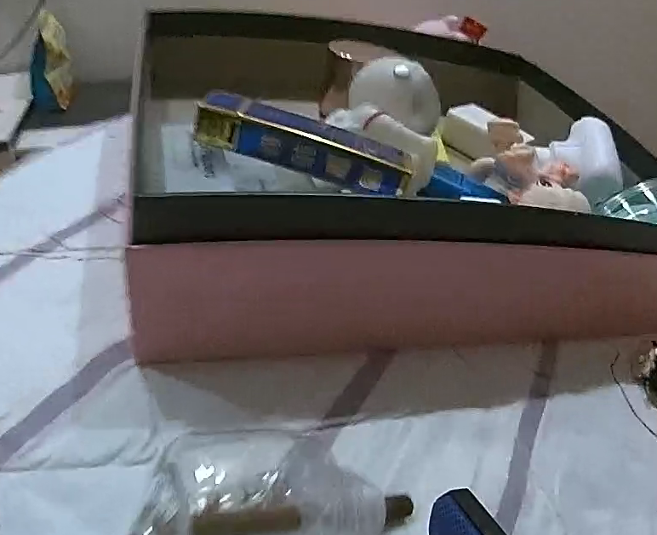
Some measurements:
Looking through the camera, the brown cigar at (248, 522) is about 9.8 centimeters away.
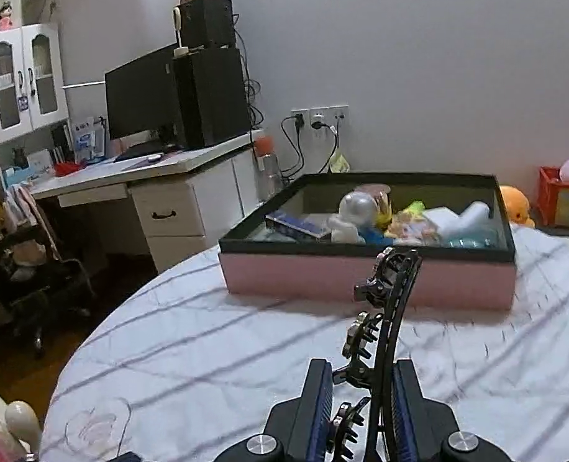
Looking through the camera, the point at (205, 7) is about 121.6 centimeters away.
